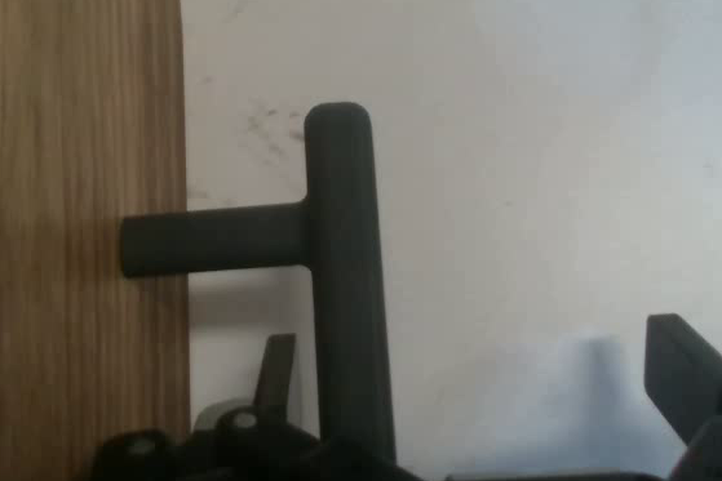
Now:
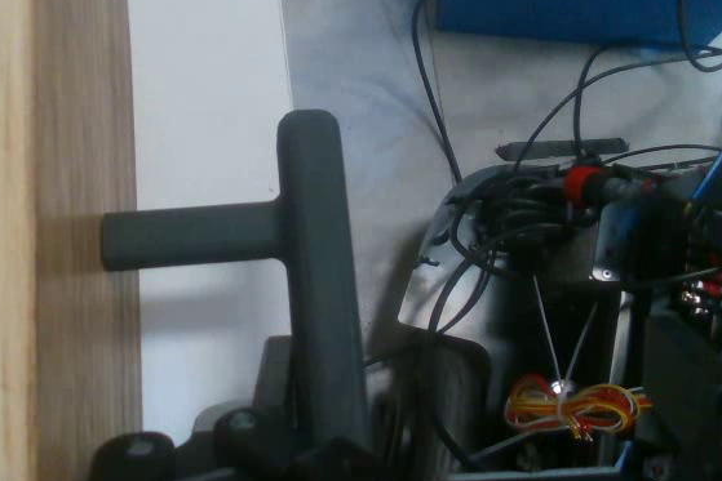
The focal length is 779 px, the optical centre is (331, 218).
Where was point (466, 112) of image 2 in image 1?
out of view
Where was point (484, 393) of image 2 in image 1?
out of view
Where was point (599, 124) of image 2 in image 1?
out of view
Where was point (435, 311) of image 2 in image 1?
out of view
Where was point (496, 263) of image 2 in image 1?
out of view
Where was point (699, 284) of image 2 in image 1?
out of view
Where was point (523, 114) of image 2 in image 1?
out of view
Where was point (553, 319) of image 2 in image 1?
out of view
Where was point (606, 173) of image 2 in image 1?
out of view
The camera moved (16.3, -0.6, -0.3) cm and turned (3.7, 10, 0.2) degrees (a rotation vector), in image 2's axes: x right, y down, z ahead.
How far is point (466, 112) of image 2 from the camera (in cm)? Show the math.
Same point in image 1: out of view, so can't triangulate
Depth ≈ 86.3 cm
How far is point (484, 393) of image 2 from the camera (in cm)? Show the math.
Same point in image 1: out of view, so can't triangulate
Depth ≈ 63.8 cm
